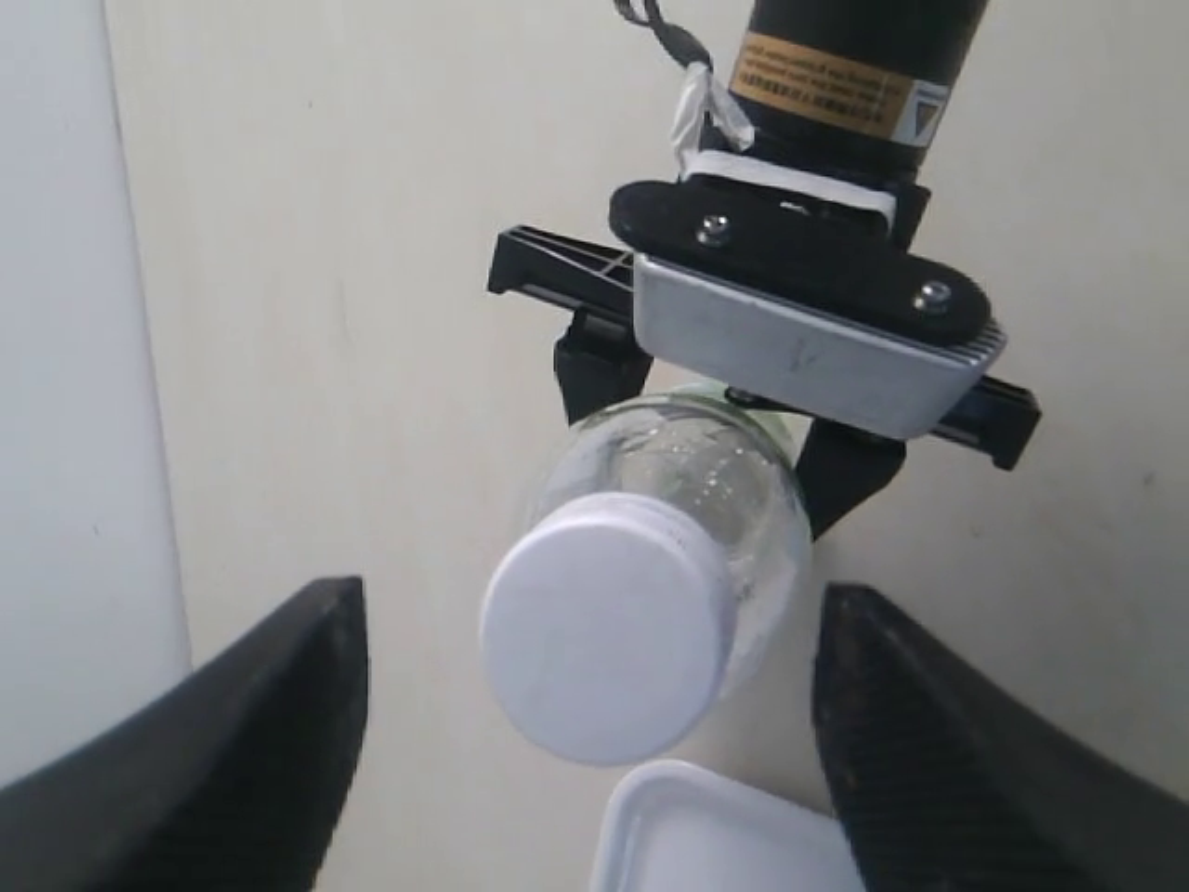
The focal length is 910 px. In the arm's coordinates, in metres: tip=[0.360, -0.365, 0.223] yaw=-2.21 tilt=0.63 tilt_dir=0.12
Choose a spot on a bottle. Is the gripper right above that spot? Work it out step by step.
Bottle: pixel (716, 474)
Going straight down, the gripper lands at: (658, 628)
Error right in the picture: about -0.007 m (measured in the arm's xy plane; from this camera angle, the point appears right of the landing spot)
Error up in the picture: about 0.023 m
Picture right, in the arm's axes = (cos(yaw), sin(yaw)) = (cos(-2.21), sin(-2.21)) = (-0.597, -0.803)
Picture up, in the arm's axes = (-sin(yaw), cos(yaw)) = (0.803, -0.597)
Move = error right * picture right + error up * picture up = -0.007 * (-0.597, -0.803) + 0.023 * (0.803, -0.597) = (0.023, -0.008) m
Target = tip + move = (0.360, -0.365) + (0.023, -0.008) = (0.383, -0.373) m
Distance to move = sqrt(0.023^2 + (-0.008)^2) = 0.024 m
Lined up (within 0.02 m)? 0.024 >= 0.02, so no
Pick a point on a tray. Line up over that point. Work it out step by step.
Tray: pixel (725, 839)
Going straight down, the gripper lands at: (658, 628)
Error right in the picture: about -0.067 m (measured in the arm's xy plane; from this camera angle, the point appears right of the landing spot)
Error up in the picture: about -0.116 m
Picture right, in the arm's axes = (cos(yaw), sin(yaw)) = (cos(-2.21), sin(-2.21)) = (-0.597, -0.803)
Picture up, in the arm's axes = (-sin(yaw), cos(yaw)) = (0.803, -0.597)
Move = error right * picture right + error up * picture up = -0.067 * (-0.597, -0.803) + (-0.116) * (0.803, -0.597) = (-0.053, 0.123) m
Target = tip + move = (0.360, -0.365) + (-0.053, 0.123) = (0.307, -0.242) m
Distance to move = sqrt((-0.053)^2 + 0.123^2) = 0.134 m
Lined up already (within 0.02 m)? 0.134 >= 0.02, so no
